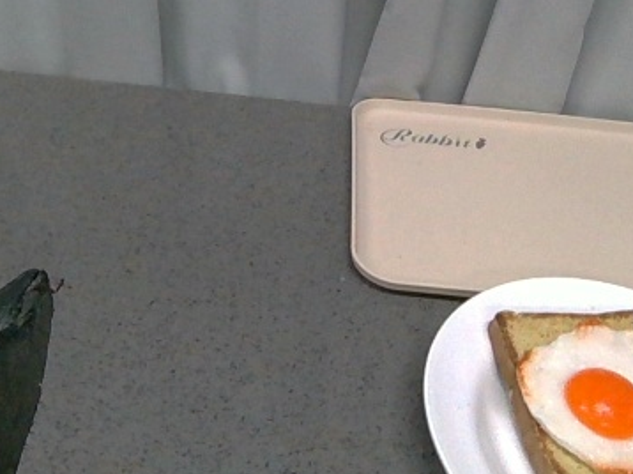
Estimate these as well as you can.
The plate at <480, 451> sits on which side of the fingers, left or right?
Right.
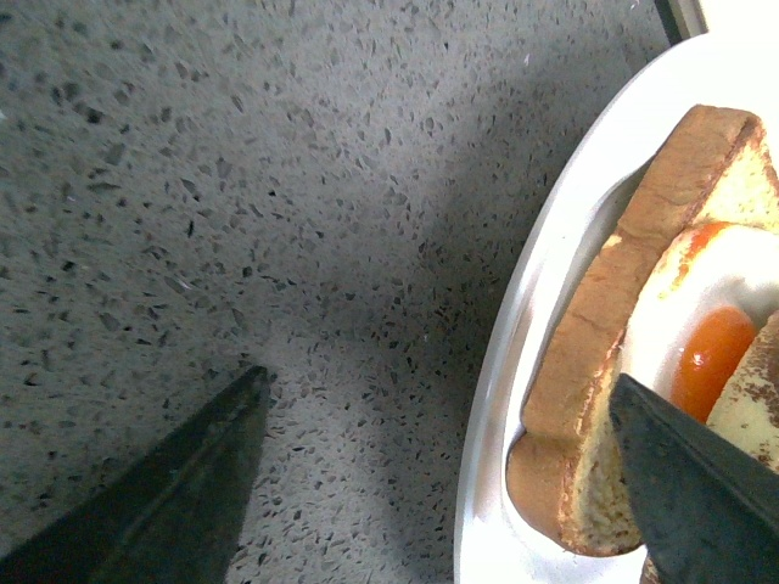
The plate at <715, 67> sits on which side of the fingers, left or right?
Right.
